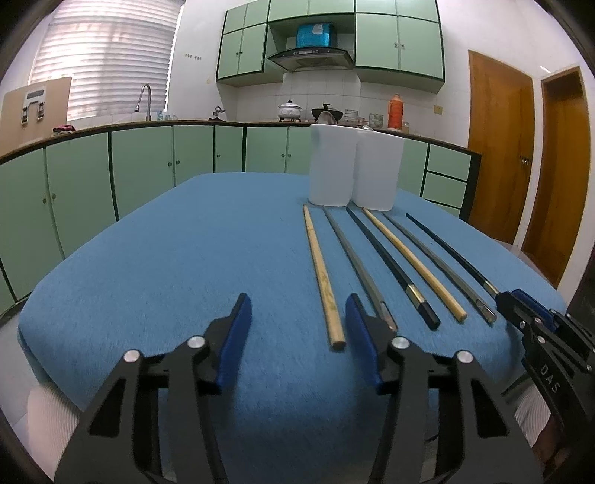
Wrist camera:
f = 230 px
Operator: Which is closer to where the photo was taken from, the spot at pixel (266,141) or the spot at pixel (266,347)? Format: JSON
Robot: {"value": "spot at pixel (266,347)"}
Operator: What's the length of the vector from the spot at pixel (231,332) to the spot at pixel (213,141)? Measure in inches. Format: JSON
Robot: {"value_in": 76.5}
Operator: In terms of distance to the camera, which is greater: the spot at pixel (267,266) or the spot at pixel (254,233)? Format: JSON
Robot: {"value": "spot at pixel (254,233)"}
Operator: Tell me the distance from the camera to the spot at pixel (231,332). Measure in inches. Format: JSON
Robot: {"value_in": 3.2}
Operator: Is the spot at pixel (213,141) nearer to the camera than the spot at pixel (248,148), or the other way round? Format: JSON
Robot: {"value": "spot at pixel (213,141)"}
